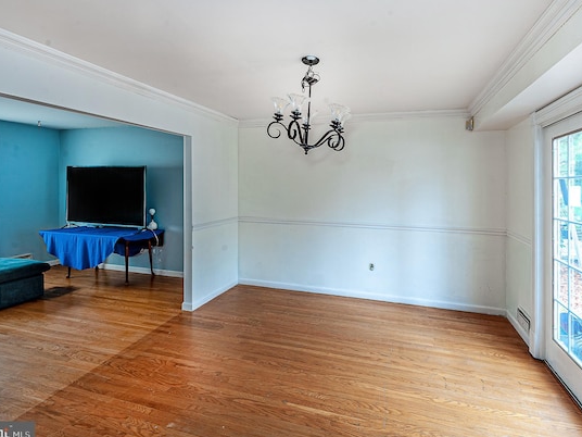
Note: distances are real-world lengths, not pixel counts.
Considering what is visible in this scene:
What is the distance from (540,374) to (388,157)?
8.69ft

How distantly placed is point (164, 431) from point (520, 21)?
3.12 metres

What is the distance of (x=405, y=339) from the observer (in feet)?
10.3

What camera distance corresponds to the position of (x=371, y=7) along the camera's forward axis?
163cm

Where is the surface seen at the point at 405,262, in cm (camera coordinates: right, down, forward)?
(147, 56, 405)

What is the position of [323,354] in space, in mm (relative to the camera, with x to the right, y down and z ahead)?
(290, 1208, 2873)

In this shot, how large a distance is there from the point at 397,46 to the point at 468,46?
1.52 feet

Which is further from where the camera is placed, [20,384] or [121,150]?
[121,150]

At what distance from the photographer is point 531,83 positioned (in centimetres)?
195

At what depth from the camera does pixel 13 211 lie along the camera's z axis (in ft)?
18.1

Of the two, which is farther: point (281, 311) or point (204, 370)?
point (281, 311)

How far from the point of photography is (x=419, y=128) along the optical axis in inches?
153

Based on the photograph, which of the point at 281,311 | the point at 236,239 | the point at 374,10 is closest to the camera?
the point at 374,10

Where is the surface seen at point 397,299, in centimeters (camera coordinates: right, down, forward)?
(139, 104, 411)

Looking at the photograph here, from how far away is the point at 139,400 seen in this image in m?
2.28

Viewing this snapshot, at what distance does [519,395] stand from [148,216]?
17.3 feet

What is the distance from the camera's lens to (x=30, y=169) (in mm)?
5683

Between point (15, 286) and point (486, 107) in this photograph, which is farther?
point (15, 286)

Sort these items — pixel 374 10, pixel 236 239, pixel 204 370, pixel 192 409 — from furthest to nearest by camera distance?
pixel 236 239 > pixel 204 370 > pixel 192 409 > pixel 374 10

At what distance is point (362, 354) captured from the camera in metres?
2.86

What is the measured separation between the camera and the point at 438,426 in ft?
6.49

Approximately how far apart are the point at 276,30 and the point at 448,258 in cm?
323

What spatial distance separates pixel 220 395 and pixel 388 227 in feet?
8.95
